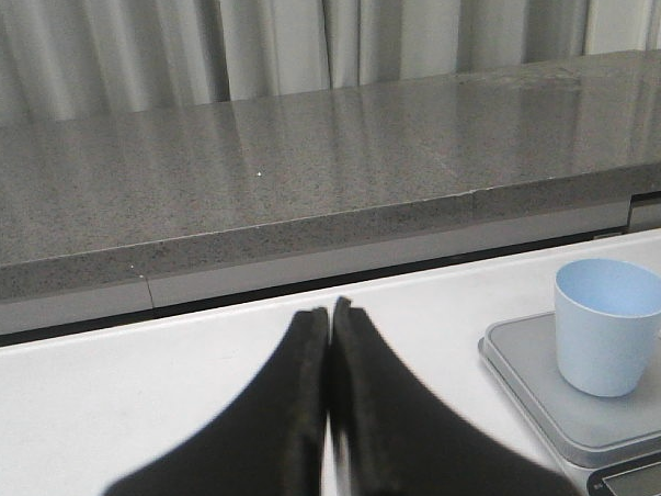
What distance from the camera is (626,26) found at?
3.944 feet

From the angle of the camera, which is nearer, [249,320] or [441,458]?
[441,458]

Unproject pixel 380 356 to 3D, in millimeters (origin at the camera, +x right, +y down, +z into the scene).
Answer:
(9, 18, 93)

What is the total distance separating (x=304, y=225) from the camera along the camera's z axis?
0.590 m

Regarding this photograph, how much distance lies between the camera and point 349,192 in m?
0.637

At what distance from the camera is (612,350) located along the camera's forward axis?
0.383 meters

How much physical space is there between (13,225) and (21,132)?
494 millimetres

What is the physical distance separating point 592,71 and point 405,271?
2.352ft

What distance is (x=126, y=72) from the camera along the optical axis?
3.406 feet

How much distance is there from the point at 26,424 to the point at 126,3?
2.577ft

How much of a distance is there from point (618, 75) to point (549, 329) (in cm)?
76.7

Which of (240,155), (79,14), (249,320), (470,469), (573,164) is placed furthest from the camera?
(79,14)

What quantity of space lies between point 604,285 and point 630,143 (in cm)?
36.5

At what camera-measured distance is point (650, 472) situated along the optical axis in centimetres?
37.5

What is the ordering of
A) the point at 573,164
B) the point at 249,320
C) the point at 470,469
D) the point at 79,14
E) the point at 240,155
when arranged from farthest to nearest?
the point at 79,14 > the point at 240,155 > the point at 573,164 > the point at 249,320 > the point at 470,469

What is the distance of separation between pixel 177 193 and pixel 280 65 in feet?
1.783

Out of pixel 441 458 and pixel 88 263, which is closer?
pixel 441 458

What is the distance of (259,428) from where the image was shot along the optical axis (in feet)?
0.230

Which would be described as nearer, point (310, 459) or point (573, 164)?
point (310, 459)

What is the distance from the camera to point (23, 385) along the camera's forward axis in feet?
1.738

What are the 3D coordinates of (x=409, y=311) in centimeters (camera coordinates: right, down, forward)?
(8.5, 6.8, 58.4)

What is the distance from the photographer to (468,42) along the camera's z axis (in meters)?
1.207

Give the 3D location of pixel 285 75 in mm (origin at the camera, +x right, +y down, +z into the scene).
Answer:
(-96, -367, 1127)
